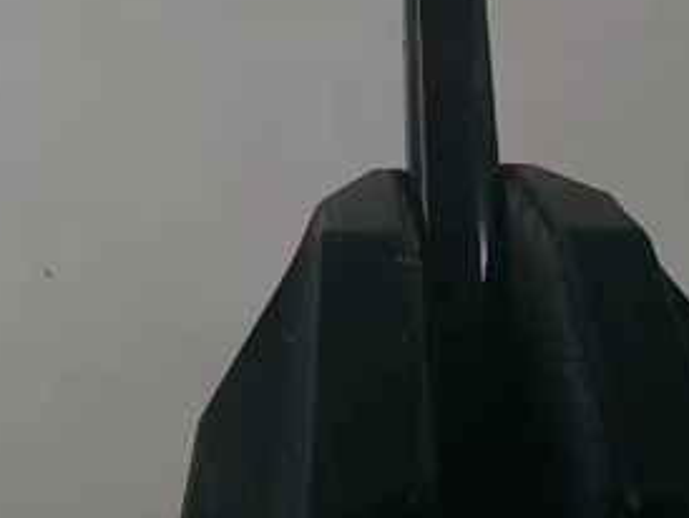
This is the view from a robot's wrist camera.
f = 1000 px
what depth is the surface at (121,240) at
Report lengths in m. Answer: 0.214
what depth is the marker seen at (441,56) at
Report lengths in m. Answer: 0.098
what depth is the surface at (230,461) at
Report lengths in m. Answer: 0.066
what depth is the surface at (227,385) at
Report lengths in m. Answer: 0.072
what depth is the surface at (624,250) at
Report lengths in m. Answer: 0.075
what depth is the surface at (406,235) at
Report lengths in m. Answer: 0.077
